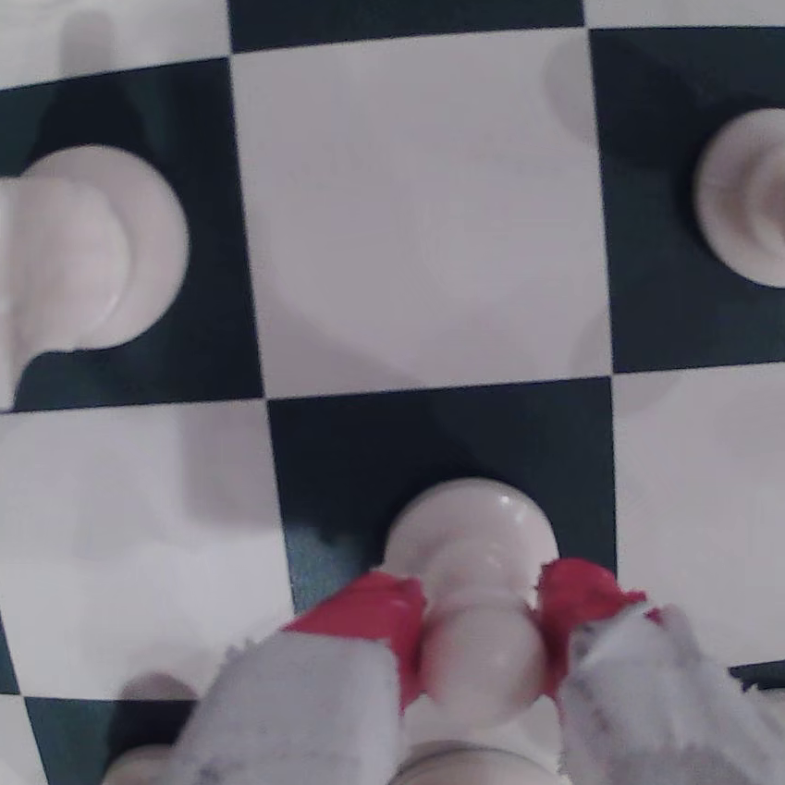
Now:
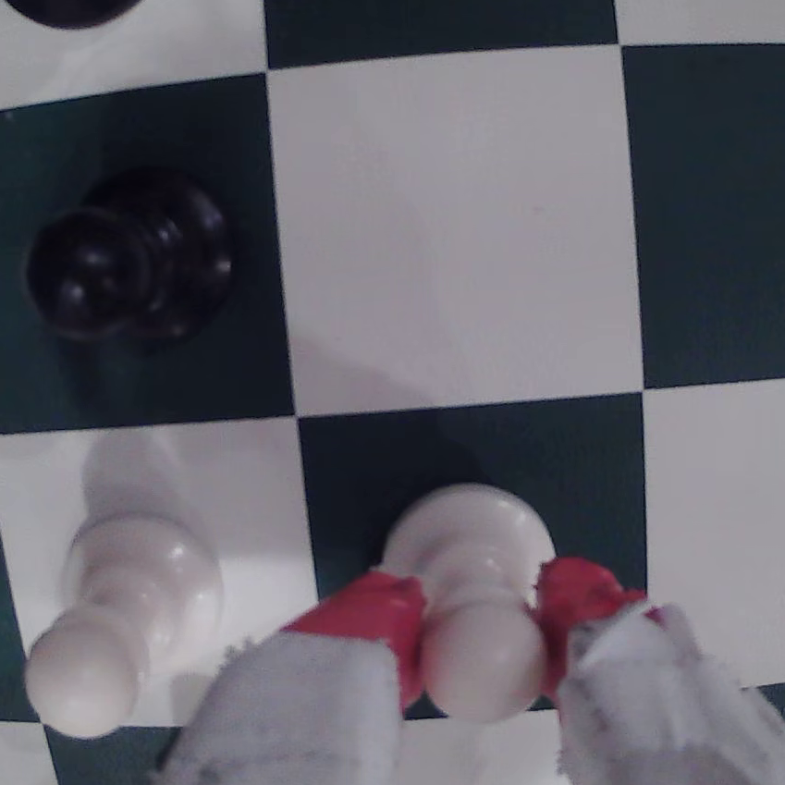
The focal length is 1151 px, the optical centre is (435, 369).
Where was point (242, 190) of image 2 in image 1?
moved
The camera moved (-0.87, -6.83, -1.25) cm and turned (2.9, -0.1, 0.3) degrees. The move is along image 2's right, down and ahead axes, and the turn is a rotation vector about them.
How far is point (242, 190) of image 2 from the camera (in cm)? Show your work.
In image 1: it moved, so can't triangulate
Depth by eye ~ 11.7 cm
